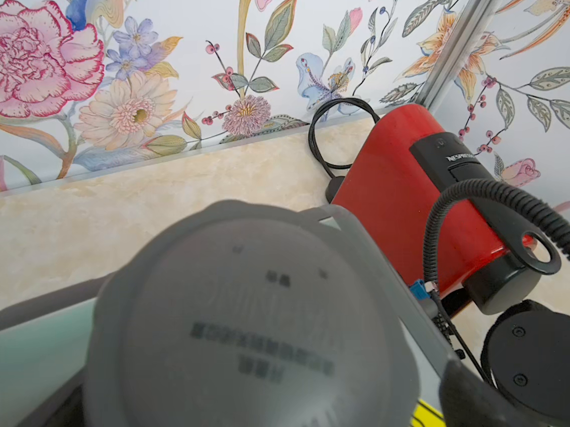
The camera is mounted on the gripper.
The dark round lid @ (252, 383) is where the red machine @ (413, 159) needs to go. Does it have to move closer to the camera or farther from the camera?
closer
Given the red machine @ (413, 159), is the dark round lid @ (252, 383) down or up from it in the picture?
down
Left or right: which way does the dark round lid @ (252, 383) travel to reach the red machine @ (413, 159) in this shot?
right
